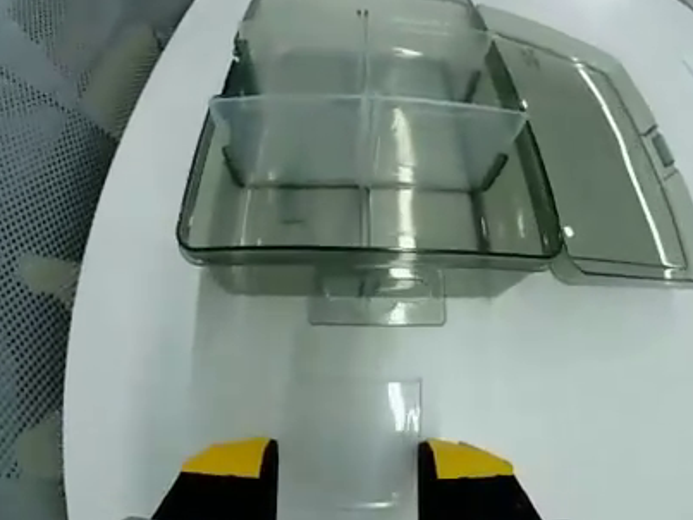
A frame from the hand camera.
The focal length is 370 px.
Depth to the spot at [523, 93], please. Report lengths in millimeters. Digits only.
149
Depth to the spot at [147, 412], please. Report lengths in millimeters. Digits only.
121
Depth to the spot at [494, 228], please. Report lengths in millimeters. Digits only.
141
